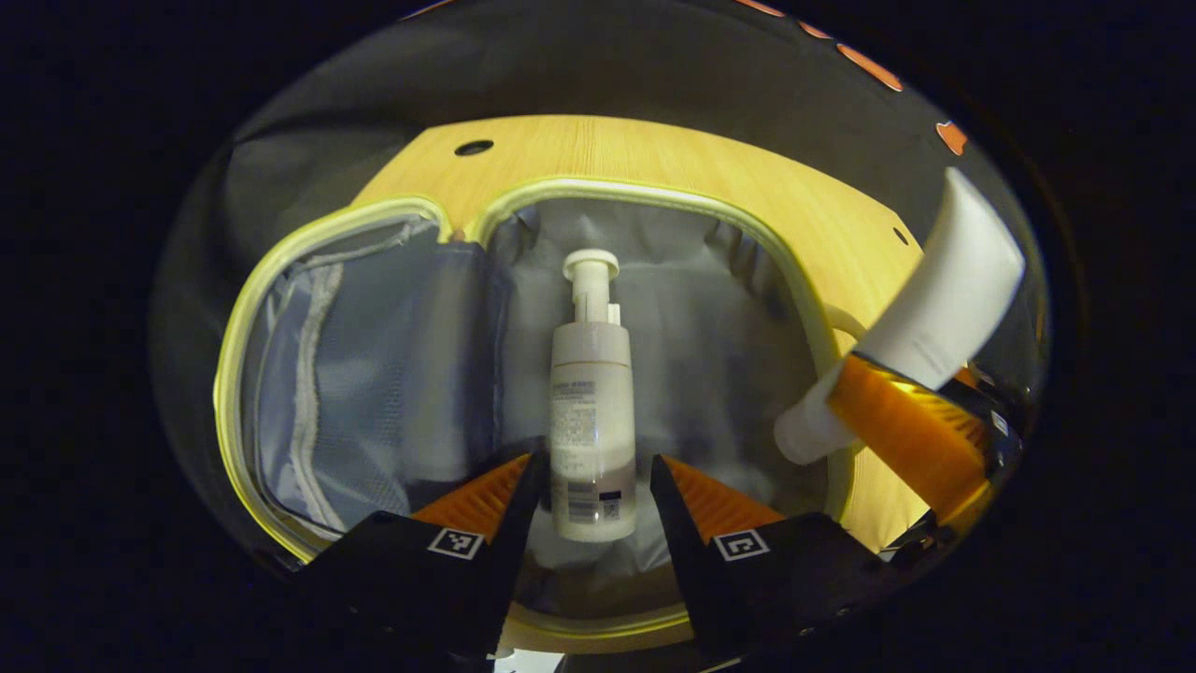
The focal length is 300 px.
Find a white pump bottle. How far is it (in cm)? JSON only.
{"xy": [591, 393], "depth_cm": 14.9}
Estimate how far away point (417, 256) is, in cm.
20.1
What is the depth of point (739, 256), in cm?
22.7
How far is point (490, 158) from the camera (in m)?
0.315
